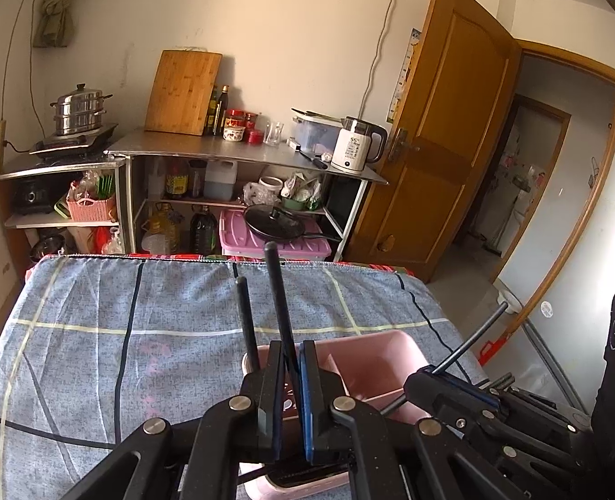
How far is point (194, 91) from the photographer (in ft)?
3.616

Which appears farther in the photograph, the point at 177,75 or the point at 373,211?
the point at 373,211

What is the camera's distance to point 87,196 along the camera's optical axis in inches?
33.47

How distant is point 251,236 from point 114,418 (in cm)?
112.4

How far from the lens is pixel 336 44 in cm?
119.4

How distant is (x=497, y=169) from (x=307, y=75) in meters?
2.648

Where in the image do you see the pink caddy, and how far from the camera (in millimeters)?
[377,358], 230 millimeters

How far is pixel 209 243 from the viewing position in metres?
1.465

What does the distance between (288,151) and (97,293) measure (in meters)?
1.107

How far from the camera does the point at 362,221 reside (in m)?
1.468

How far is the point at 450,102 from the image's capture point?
1168mm

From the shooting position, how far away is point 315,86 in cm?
131.5

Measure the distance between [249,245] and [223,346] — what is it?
37.20 inches

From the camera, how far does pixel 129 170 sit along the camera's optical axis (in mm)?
879

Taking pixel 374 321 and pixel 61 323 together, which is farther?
pixel 374 321

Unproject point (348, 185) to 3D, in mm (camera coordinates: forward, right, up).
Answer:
(1407, 213, 334)

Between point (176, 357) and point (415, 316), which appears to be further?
point (415, 316)

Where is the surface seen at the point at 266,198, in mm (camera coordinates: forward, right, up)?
(1413, -210, 270)
